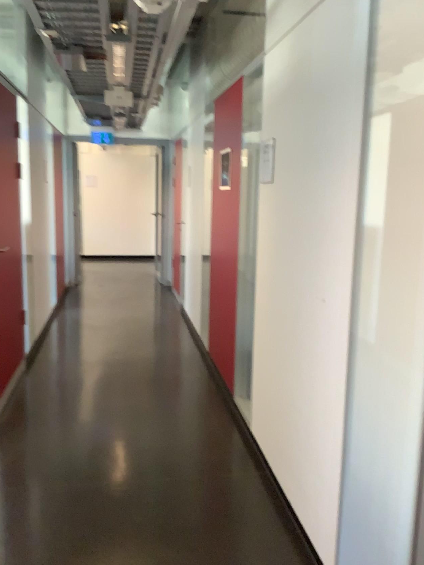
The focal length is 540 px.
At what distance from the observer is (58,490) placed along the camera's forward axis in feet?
8.50

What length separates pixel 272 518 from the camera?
2434 mm

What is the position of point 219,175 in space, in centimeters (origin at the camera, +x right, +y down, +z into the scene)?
(5, -81, 408)

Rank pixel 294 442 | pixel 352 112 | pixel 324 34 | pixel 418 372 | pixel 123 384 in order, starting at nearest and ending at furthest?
pixel 418 372, pixel 352 112, pixel 324 34, pixel 294 442, pixel 123 384

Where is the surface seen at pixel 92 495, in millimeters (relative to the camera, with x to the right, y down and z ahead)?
(-560, 1006, 2560)

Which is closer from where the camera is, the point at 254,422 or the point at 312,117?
the point at 312,117

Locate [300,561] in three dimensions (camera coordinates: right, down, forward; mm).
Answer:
(349, 1106, 2164)

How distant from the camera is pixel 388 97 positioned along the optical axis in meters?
1.53

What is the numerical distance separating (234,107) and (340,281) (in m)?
2.21

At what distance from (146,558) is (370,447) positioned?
3.51ft

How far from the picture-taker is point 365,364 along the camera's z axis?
66.5 inches

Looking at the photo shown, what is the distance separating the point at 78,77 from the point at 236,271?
210cm

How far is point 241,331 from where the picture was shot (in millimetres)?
3270

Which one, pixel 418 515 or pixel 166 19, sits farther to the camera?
pixel 166 19

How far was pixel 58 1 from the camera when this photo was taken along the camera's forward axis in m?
2.56

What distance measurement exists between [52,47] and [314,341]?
253 cm

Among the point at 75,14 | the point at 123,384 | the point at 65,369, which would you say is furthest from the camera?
the point at 65,369

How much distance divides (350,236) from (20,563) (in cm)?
175

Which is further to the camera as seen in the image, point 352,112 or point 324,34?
point 324,34

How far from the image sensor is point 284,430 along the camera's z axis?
2486 mm

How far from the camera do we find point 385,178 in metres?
1.57

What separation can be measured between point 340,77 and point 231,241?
6.43 feet

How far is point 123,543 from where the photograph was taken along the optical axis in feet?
7.32
